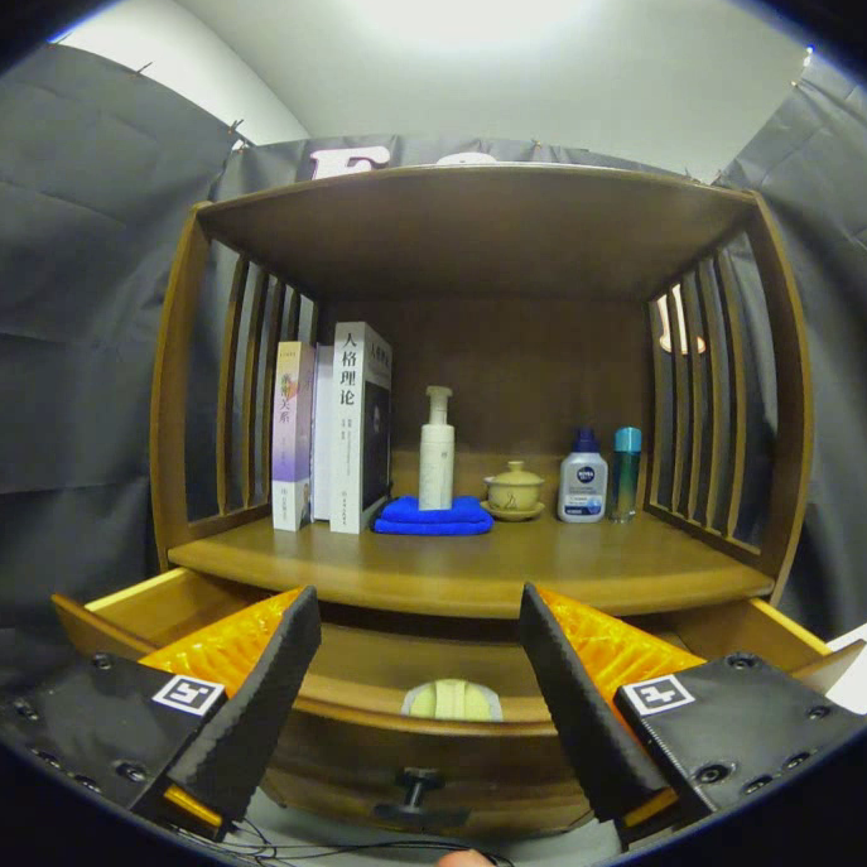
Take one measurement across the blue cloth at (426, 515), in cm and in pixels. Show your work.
Actual size ≈ 12.3 cm
Opposite edges: (379, 515), (489, 515)
Size in the image = 489 − 379 = 110 px
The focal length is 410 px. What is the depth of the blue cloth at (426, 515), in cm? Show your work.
Depth = focal length × actual size ÷ size in the image = 410 × 12.3 ÷ 110 = 45.8 cm
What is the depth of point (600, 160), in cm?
121.0
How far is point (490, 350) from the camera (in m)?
0.61
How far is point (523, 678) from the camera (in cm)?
27.3
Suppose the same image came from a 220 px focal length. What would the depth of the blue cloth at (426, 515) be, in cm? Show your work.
Depth = focal length × actual size ÷ size in the image = 220 × 12.3 ÷ 110 = 24.6 cm
